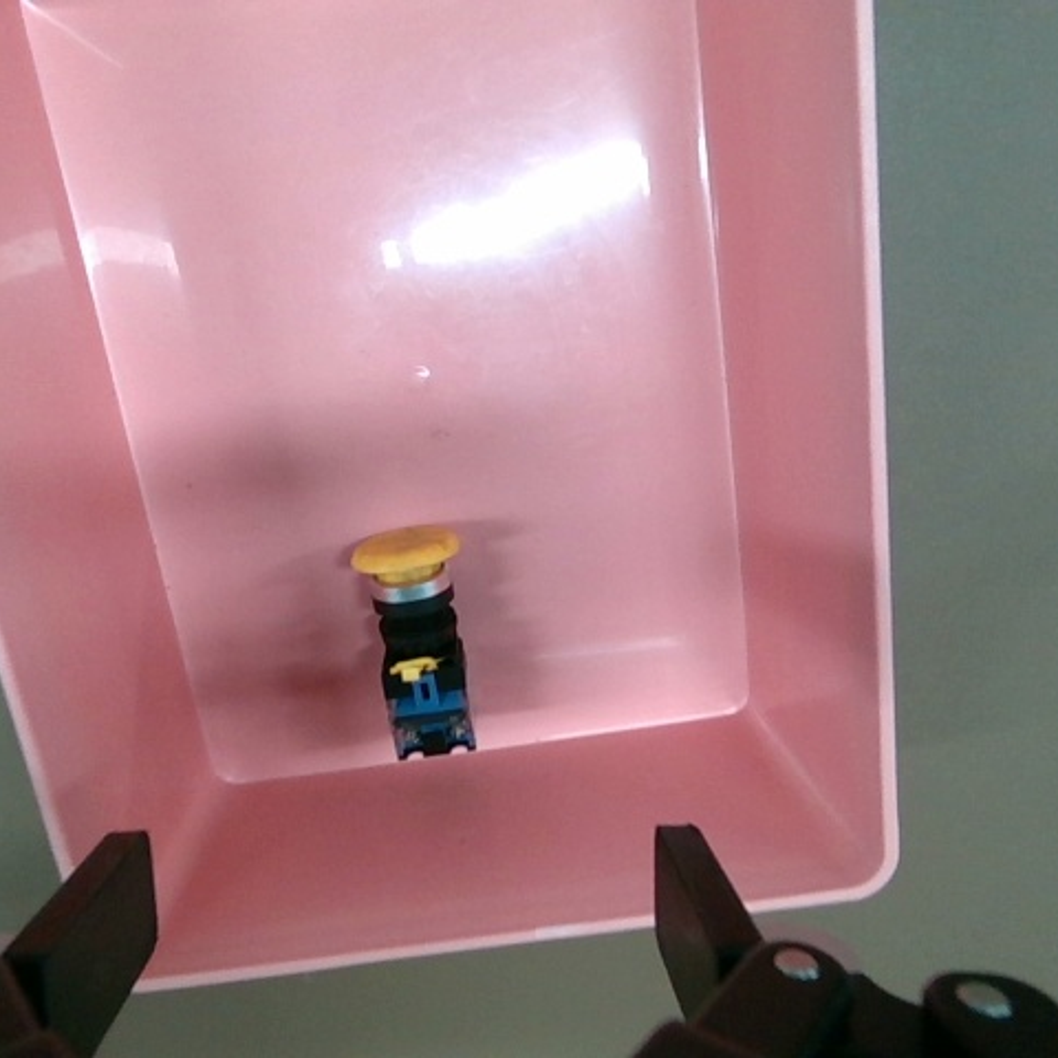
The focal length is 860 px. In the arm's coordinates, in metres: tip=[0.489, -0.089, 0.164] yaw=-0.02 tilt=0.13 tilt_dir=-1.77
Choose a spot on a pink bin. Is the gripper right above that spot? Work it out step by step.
Pink bin: pixel (258, 285)
Spot straight below the gripper: (434, 608)
Offset right in the image: about -0.060 m
Offset up in the image: about 0.111 m
Image right, in the arm's axes = (cos(yaw), sin(yaw)) = (cos(-0.02), sin(-0.02)) = (1.000, -0.020)
Image up, in the arm's axes = (-sin(yaw), cos(yaw)) = (0.020, 1.000)
Move = offset right * image right + offset up * image up = -0.060 * (1.000, -0.020) + 0.111 * (0.020, 1.000) = (-0.058, 0.112) m
Target = tip + move = (0.489, -0.089) + (-0.058, 0.112) = (0.431, 0.023) m
Distance to move = sqrt((-0.058)^2 + 0.112^2) = 0.126 m
Lined up (within 0.02 m)? 0.126 >= 0.02, so no
